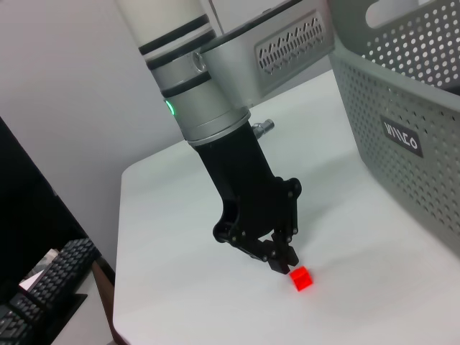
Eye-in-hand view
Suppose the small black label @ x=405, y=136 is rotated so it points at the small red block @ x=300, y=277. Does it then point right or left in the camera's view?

Left

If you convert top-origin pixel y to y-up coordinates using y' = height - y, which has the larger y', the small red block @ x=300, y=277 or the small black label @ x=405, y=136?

The small black label

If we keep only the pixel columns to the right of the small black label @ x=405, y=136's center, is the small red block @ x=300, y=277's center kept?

No

